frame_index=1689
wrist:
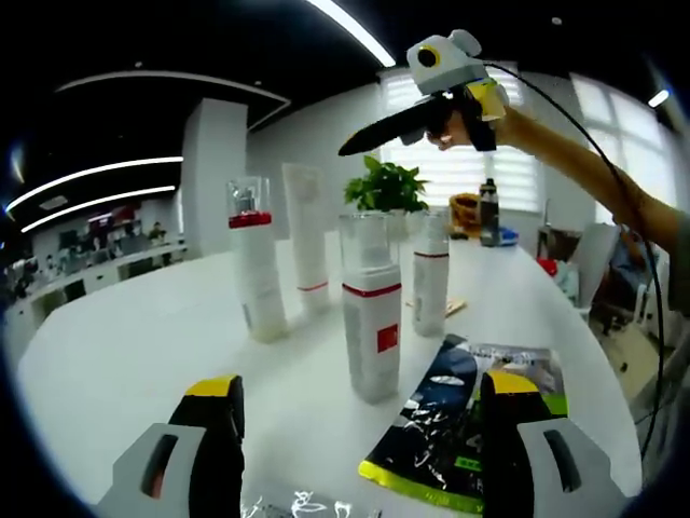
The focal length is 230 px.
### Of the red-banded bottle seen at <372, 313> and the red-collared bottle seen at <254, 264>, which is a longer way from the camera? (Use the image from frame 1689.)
the red-collared bottle

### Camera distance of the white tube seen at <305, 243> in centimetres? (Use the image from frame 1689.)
26.3 cm

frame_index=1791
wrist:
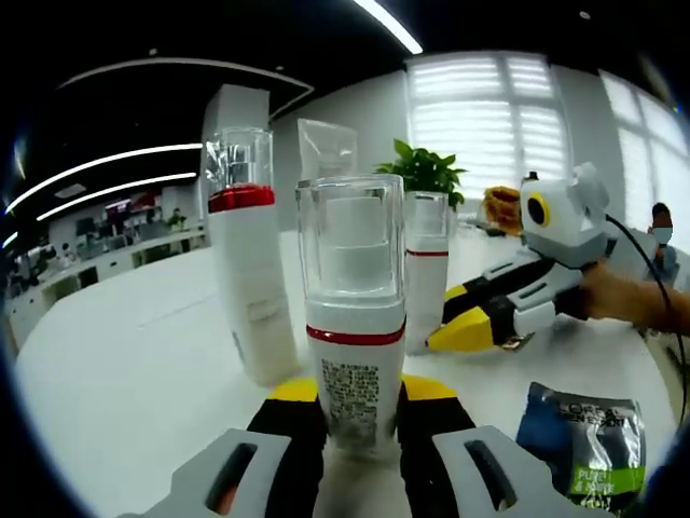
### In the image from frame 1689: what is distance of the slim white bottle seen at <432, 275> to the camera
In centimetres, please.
20.0 cm

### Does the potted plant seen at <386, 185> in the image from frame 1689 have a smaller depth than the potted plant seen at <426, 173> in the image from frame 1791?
no

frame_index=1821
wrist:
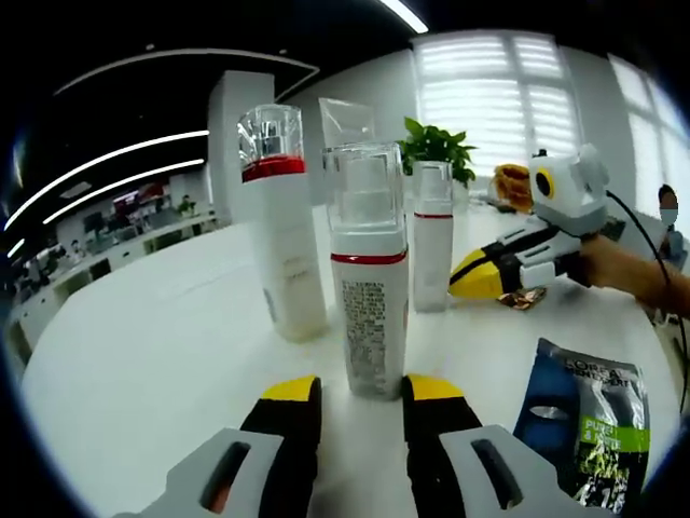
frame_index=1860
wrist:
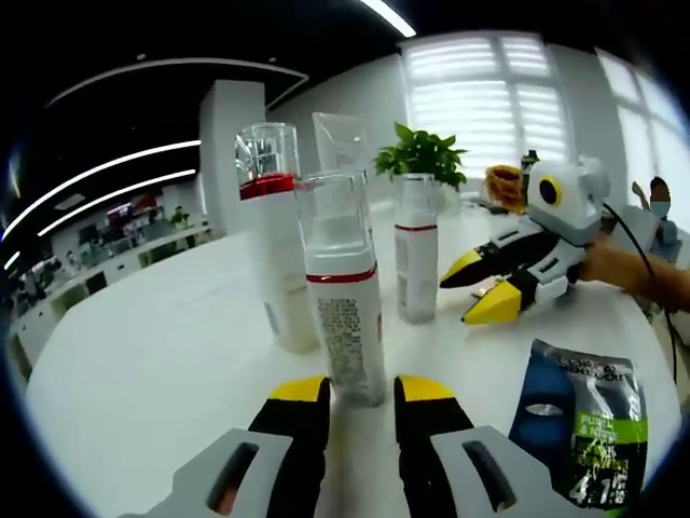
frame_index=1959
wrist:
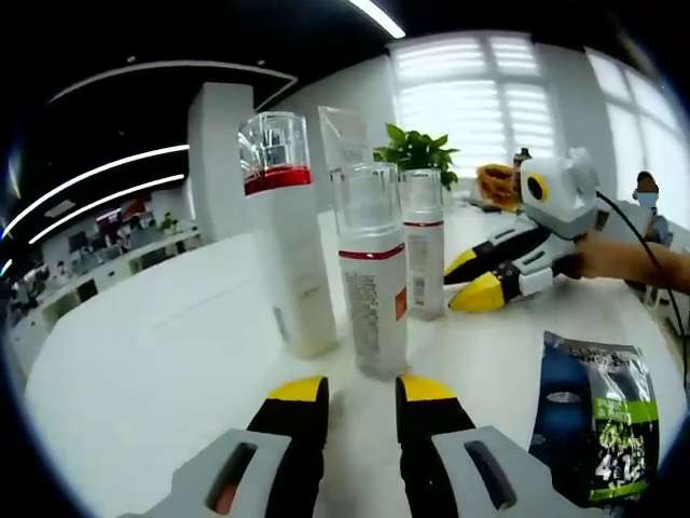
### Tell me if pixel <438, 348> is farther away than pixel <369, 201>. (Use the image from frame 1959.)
yes

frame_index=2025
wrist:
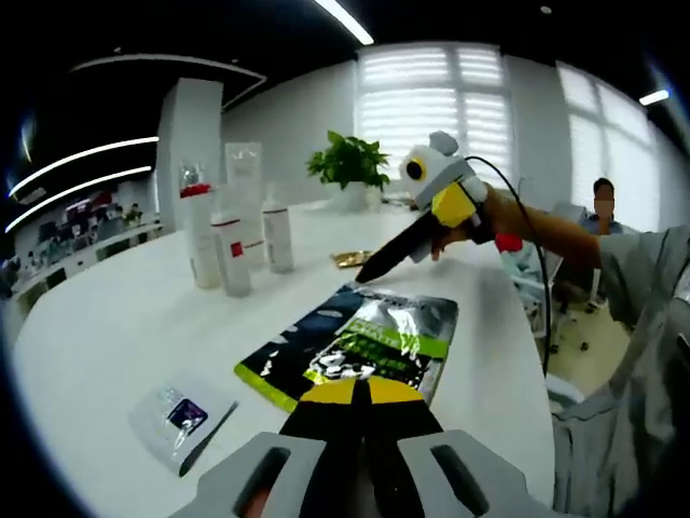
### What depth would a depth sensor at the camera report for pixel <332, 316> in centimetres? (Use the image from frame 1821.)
19.6 cm

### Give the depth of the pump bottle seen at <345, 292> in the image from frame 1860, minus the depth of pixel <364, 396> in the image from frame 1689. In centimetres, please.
-5.7 cm

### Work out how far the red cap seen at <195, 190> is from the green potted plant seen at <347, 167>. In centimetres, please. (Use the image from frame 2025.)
76.2 cm

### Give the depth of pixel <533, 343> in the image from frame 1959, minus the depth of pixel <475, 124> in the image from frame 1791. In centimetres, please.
-154.5 cm

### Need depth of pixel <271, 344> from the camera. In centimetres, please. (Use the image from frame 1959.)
17.7 cm

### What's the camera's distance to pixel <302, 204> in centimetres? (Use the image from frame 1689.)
25.2 cm

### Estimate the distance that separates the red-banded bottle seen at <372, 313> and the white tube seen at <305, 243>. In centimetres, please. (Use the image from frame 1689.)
16.8 cm

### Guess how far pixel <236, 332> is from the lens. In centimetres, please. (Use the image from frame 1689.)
23.6 cm

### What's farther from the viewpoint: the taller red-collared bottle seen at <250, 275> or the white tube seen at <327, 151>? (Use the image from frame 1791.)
the white tube

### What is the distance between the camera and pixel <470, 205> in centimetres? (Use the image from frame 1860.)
104.1 cm

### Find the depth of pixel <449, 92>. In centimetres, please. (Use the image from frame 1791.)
168.7 cm

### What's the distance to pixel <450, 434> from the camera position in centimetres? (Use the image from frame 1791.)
5.6 cm

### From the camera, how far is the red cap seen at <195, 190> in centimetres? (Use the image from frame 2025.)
20.6 cm

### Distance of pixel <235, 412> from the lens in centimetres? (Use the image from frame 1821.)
10.1 cm

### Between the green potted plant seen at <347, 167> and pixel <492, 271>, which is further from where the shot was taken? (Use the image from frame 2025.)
the green potted plant seen at <347, 167>

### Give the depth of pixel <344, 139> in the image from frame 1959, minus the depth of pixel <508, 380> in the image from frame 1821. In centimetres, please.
5.8 cm

